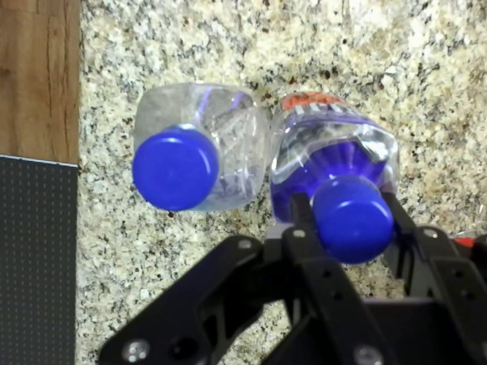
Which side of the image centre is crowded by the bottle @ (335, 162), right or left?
Right

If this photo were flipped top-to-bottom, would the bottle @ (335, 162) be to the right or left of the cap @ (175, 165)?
Right

